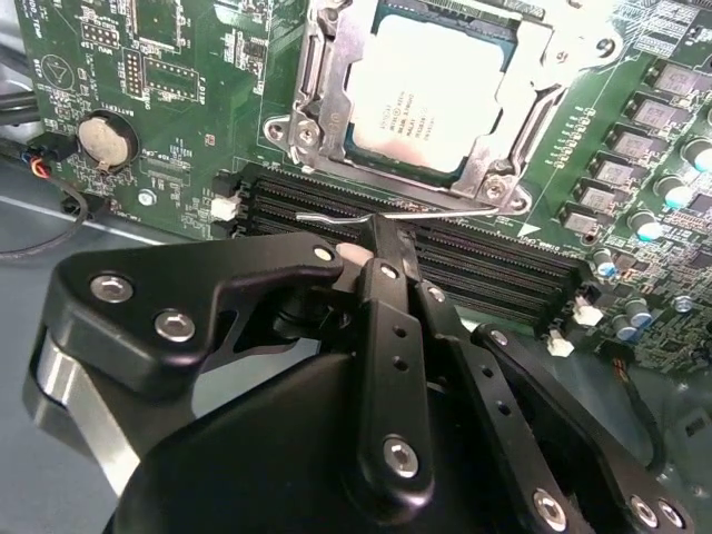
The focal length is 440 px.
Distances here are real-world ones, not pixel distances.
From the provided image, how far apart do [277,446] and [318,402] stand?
13 millimetres

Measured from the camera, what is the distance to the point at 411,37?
13.1cm

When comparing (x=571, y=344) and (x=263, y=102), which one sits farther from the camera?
(x=571, y=344)

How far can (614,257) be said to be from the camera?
17.3cm

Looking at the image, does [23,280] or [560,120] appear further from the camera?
[23,280]

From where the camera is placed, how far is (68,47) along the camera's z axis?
157 mm

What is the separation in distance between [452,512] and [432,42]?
12.3 centimetres

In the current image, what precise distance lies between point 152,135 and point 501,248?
0.480 ft

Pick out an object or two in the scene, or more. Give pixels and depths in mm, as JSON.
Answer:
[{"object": "thin silver socket lever", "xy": [432, 214], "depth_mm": 174}, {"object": "cpu", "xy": [433, 99], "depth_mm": 141}, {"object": "coin battery", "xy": [99, 137], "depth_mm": 171}]

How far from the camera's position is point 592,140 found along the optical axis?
0.149 meters

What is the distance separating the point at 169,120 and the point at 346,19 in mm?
80

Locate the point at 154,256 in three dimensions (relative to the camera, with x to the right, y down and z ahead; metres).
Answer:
(-0.037, -0.002, 0.081)

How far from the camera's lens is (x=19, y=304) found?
0.521ft

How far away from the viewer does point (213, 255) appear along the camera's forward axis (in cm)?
9.0

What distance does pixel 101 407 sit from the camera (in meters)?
0.064

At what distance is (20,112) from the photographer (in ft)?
0.613

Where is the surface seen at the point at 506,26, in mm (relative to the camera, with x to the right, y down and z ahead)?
(45, -70, 128)

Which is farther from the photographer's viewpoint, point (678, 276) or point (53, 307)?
point (678, 276)
